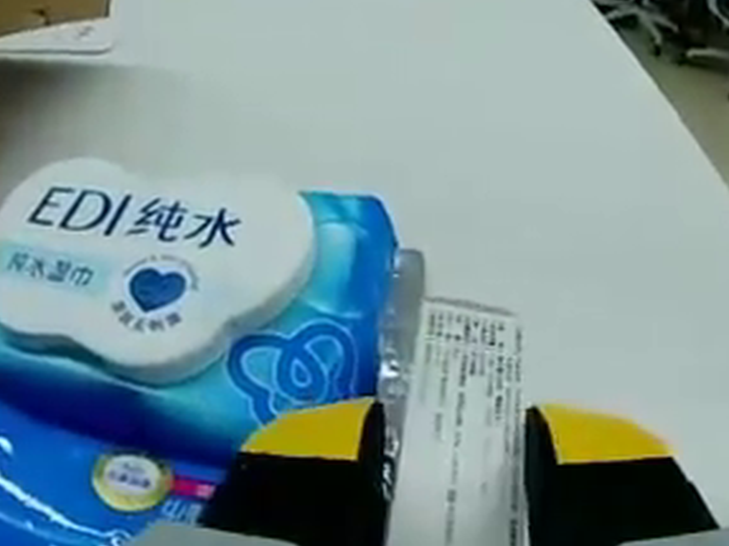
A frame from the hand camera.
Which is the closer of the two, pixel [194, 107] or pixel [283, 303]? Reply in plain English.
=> That would be pixel [283, 303].
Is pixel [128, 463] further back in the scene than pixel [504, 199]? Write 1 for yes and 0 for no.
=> 0
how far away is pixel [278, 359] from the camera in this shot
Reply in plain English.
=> About 132 mm from the camera.
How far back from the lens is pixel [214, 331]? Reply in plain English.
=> I'd estimate 127 mm.
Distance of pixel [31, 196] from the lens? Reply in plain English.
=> 154 mm or so.
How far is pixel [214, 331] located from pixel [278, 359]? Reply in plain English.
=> It's about 17 mm.
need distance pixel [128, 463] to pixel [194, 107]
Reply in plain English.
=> I get 246 mm.
